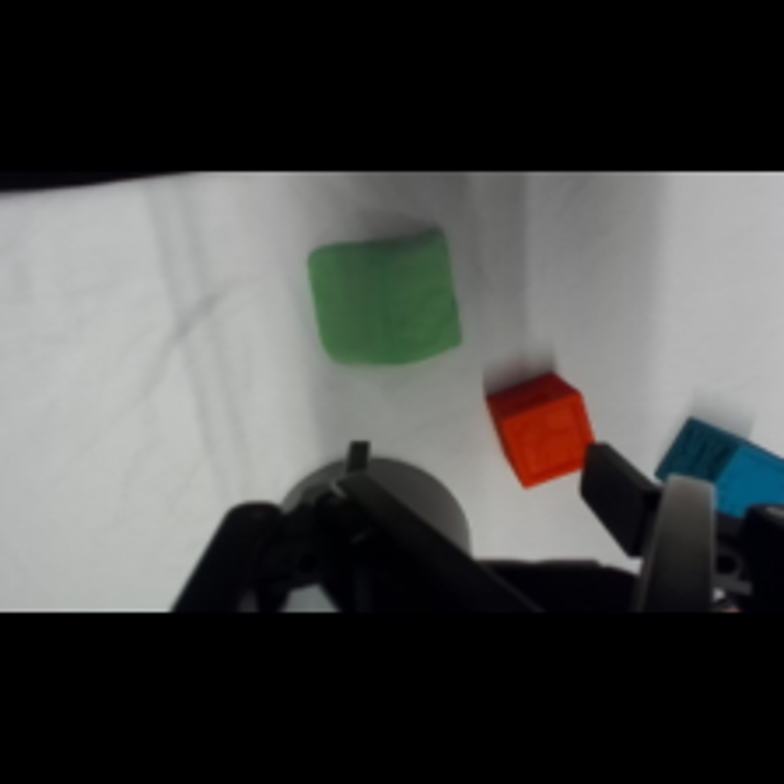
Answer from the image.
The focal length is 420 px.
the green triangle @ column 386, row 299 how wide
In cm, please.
9.5 cm
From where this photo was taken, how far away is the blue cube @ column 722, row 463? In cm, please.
29.7 cm
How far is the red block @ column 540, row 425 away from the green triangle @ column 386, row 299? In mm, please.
133 mm
